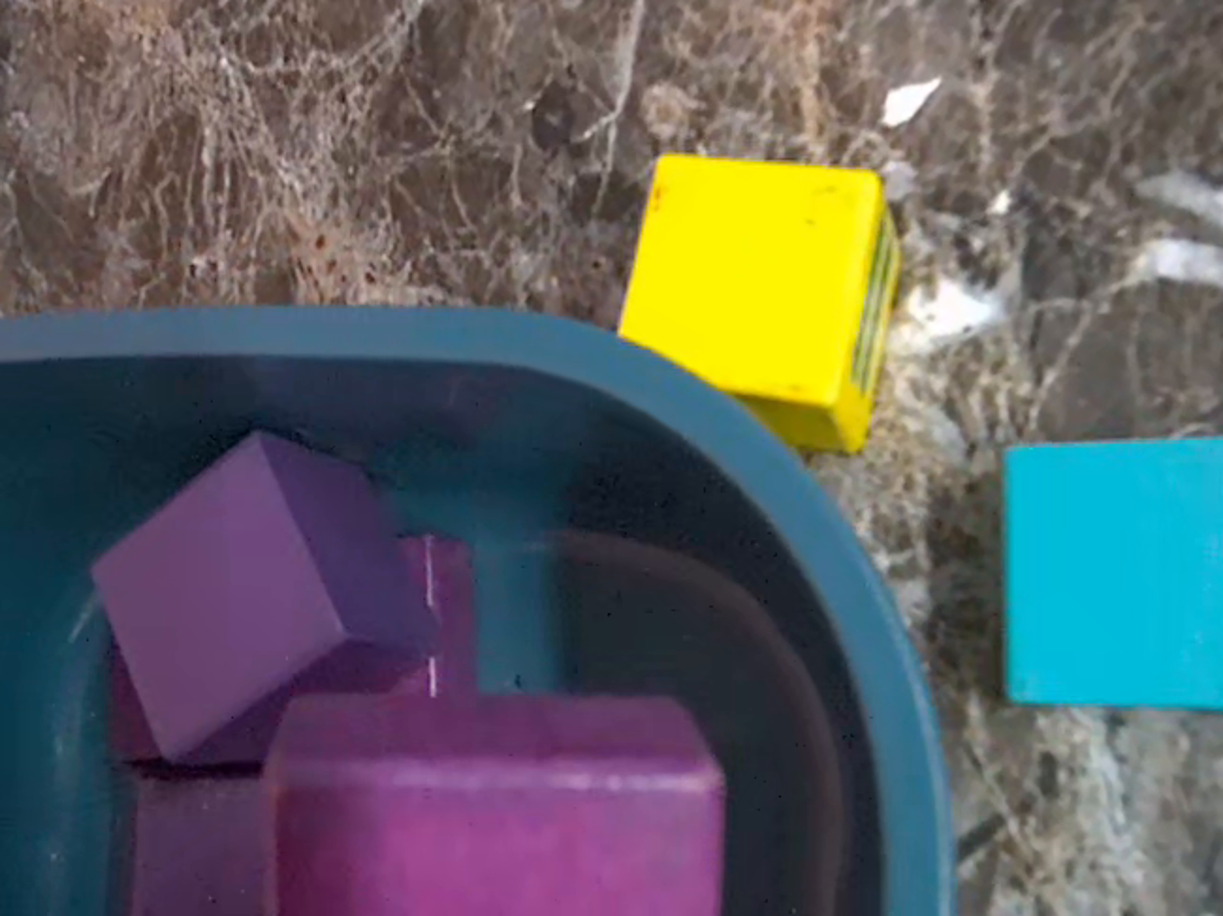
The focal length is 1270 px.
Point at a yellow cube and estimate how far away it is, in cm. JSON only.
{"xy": [770, 252], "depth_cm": 15.9}
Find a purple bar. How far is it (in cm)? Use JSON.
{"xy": [493, 832], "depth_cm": 8.0}
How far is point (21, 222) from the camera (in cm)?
25.2
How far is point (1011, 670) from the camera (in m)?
0.154
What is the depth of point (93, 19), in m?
0.252
